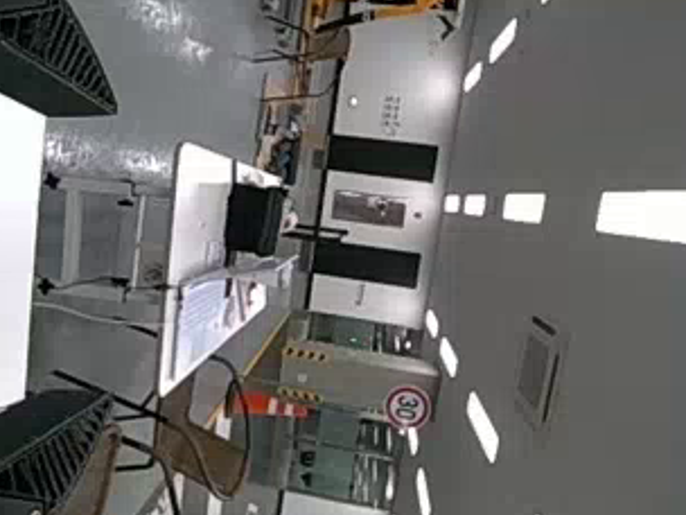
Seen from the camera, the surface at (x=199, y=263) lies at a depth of 1.26 metres.
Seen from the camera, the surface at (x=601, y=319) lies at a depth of 3.28 metres.
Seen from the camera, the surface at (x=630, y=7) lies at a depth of 3.52 metres.
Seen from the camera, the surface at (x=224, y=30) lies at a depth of 3.30 metres.
